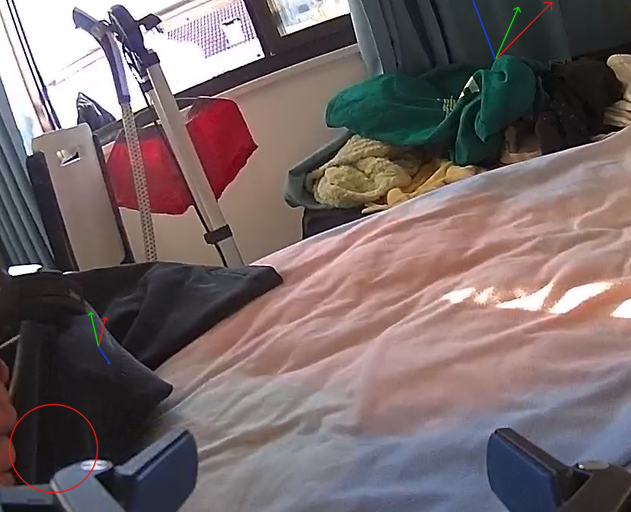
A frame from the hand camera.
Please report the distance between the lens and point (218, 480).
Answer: 35.5 cm
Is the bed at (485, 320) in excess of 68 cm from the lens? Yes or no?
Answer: No
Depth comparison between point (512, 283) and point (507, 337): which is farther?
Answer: Point (512, 283)
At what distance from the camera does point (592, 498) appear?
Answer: 7.5 cm
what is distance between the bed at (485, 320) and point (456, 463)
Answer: 14.9 cm
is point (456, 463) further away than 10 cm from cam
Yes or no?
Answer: Yes
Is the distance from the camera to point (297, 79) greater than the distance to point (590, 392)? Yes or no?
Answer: Yes
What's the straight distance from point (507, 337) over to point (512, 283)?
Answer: 7.8 cm
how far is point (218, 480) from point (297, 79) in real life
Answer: 155.1 cm
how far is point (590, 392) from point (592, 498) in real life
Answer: 25.1 cm
